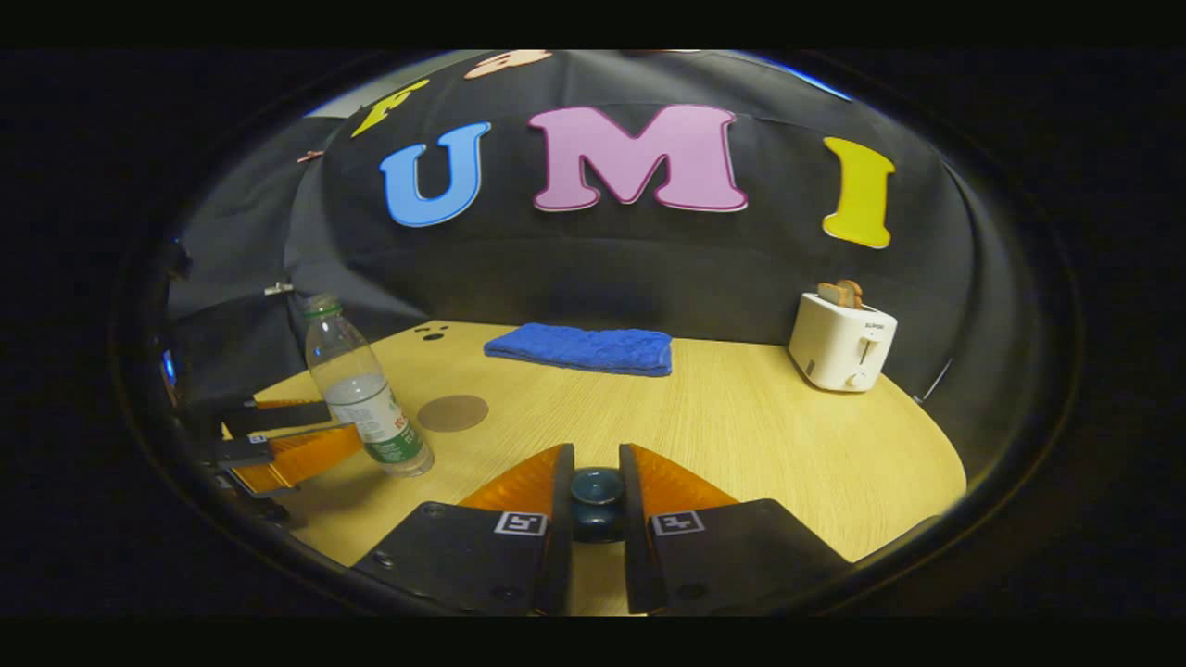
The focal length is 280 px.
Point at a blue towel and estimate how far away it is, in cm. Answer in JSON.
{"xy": [627, 350], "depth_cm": 47.4}
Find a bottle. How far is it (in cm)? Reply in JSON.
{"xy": [393, 446], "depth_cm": 17.7}
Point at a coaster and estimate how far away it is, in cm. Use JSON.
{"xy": [455, 413], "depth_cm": 31.4}
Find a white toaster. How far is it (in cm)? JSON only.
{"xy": [826, 330], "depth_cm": 30.3}
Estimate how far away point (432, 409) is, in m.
0.317
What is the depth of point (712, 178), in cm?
32.1
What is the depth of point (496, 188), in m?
0.402
